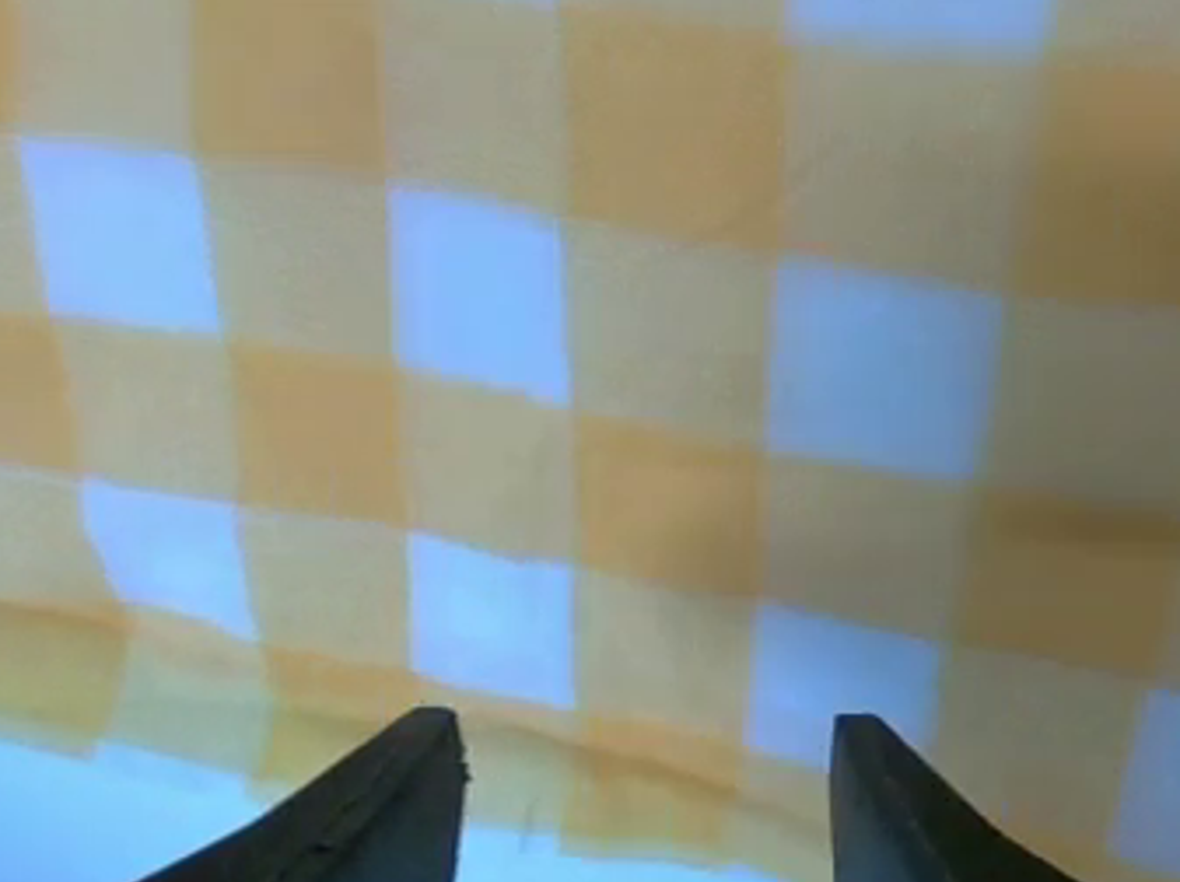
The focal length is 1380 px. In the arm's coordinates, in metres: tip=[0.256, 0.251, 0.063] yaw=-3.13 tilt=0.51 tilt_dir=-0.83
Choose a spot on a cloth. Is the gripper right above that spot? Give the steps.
Cloth: pixel (1090, 260)
Going straight down, the gripper lands at: (770, 559)
Gap right in the picture: about 0.037 m
Gap up in the picture: about 0.045 m
Picture right, in the arm's axes = (cos(yaw), sin(yaw)) = (cos(-3.13), sin(-3.13)) = (-1.000, -0.012)
Picture up, in the arm's axes = (-sin(yaw), cos(yaw)) = (0.012, -1.000)
Move = gap right * picture right + gap up * picture up = 0.037 * (-1.000, -0.012) + 0.045 * (0.012, -1.000) = (-0.036, -0.045) m
Goal = tip + move = (0.256, 0.251) + (-0.036, -0.045) = (0.220, 0.206) m
Length of the move = sqrt((-0.036)^2 + (-0.045)^2) = 0.058 m
Lined up (within 0.02 m)? 0.058 >= 0.02, so no
